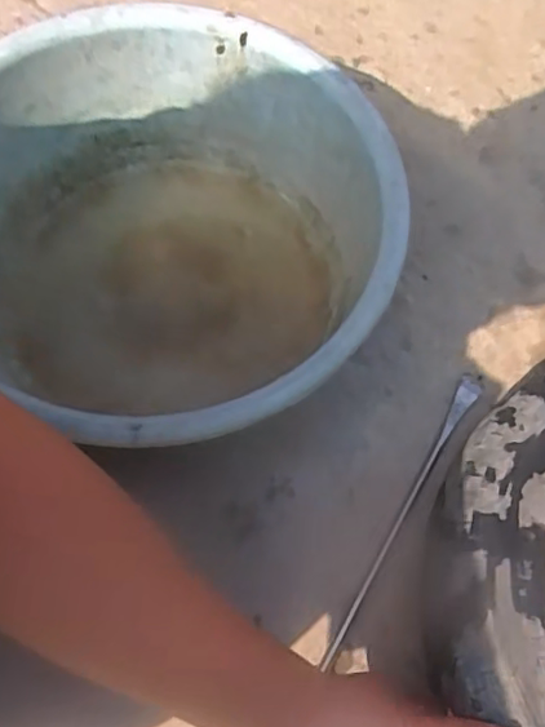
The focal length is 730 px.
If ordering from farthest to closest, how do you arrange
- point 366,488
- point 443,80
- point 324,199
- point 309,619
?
point 443,80 → point 324,199 → point 366,488 → point 309,619

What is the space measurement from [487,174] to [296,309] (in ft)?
0.78

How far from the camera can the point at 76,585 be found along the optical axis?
0.32 metres

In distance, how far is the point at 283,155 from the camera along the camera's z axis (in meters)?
0.68

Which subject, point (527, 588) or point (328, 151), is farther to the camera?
point (328, 151)

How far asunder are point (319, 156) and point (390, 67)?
0.20 meters

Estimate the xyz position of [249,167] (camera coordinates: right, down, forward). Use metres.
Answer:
(-0.018, -0.176, 0.704)

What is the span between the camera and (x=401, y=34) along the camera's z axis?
2.650 feet

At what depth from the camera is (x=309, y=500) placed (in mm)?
586

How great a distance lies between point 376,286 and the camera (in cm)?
50.7

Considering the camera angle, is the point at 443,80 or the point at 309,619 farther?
the point at 443,80

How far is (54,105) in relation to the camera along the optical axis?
65.8cm

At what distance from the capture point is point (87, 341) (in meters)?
0.64

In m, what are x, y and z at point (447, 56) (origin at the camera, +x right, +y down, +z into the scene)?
(0.183, -0.309, 0.783)

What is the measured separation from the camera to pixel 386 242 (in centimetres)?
51.8

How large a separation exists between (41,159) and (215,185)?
15.2 centimetres

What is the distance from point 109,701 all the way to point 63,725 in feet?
0.12

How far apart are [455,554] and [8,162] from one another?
485 millimetres

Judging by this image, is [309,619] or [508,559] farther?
[309,619]

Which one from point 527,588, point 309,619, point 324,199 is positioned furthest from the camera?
point 324,199

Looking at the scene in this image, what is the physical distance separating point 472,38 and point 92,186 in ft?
1.36

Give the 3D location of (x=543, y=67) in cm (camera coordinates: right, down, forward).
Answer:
(28.0, -29.8, 77.3)

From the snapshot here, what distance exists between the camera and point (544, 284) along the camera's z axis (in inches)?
26.22
